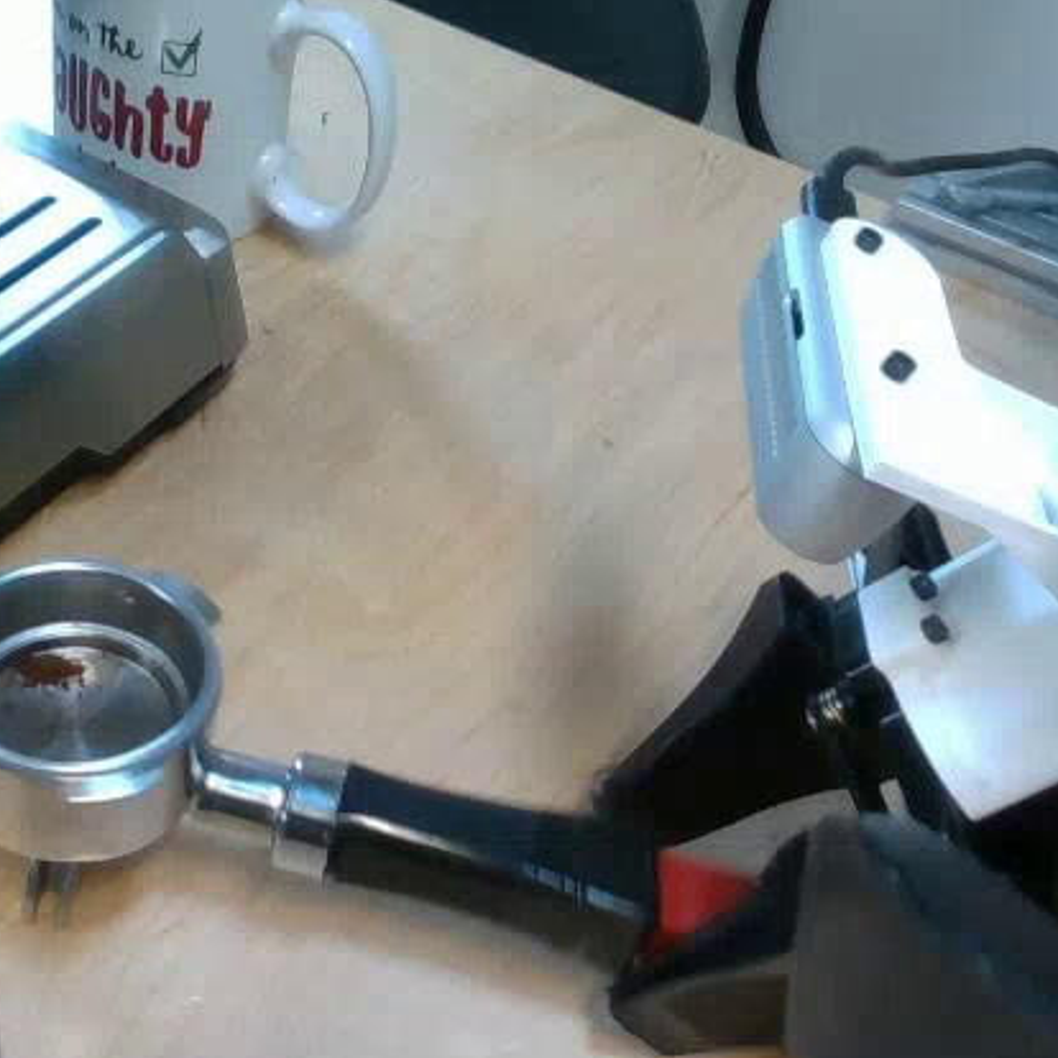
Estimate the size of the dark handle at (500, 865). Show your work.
Actual size ≈ 7.2 cm
Endpoints: (336, 829), (656, 900)
Apparent size = √((656 − 336)² + (900 − 829)²) = 328 px
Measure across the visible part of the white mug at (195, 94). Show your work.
Actual size ≈ 11.1 cm
Endpoints: (57, 94), (392, 94)
Apparent size = 392 − 57 = 335 px
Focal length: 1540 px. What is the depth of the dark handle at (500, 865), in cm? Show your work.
Depth = focal length × actual size / apparent size = 1540 × 7.2 / 328 = 33.8 cm
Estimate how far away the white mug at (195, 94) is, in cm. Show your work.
Depth = focal length × actual size / apparent size = 1540 × 11.1 / 335 = 51.0 cm
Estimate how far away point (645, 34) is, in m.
1.060
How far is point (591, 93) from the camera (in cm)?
65.4
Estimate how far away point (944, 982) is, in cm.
9.3
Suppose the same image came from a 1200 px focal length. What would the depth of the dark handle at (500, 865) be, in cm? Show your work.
Depth = focal length × actual size / apparent size = 1200 × 7.2 / 328 = 26.3 cm
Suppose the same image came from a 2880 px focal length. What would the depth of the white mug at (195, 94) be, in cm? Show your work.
Depth = focal length × actual size / apparent size = 2880 × 11.1 / 335 = 95.4 cm
